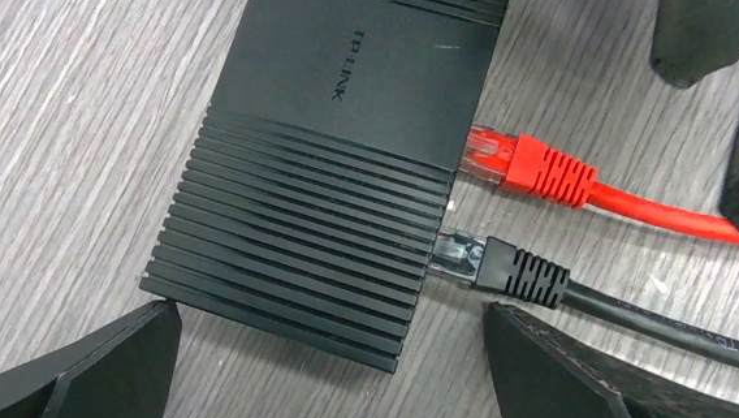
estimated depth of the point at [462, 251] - 146 millimeters
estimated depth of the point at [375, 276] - 131 millimeters
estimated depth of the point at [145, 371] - 120 millimeters
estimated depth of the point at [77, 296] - 160 millimeters
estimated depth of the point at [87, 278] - 161 millimeters
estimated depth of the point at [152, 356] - 125 millimeters
